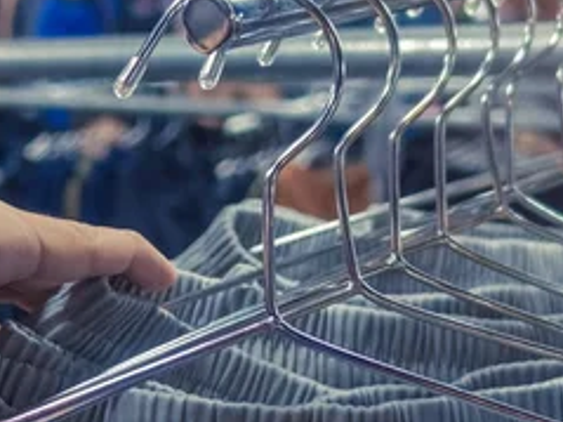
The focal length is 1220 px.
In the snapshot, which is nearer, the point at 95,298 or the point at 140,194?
the point at 95,298

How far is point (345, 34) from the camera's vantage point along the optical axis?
2.71 ft

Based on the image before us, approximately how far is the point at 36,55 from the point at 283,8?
54 centimetres

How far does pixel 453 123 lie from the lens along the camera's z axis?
1275mm

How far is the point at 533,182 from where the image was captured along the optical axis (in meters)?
0.55

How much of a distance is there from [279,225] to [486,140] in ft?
0.57

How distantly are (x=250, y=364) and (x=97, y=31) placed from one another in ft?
6.53

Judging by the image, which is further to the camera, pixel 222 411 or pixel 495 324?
pixel 495 324

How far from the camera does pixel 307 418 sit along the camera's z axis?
458 millimetres

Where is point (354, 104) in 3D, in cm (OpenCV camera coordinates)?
(8, -12, 141)

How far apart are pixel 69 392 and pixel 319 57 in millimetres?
431

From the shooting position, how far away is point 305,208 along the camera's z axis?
1.35m

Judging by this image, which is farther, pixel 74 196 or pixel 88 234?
pixel 74 196

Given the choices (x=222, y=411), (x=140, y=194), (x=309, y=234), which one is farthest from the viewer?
(x=140, y=194)

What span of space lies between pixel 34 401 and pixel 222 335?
12 centimetres

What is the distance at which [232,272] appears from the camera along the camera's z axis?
60 centimetres

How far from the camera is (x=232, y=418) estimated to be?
0.45 meters

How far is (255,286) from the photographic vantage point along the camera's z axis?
56 cm

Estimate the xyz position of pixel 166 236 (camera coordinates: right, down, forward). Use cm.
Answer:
(-14, 3, 144)

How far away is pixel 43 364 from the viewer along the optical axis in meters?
0.47

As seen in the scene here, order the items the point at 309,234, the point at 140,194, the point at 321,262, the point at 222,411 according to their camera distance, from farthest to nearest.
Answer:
the point at 140,194, the point at 321,262, the point at 309,234, the point at 222,411

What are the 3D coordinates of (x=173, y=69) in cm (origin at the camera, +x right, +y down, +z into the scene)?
(-7, -10, 83)

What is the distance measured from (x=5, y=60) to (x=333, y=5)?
55 centimetres
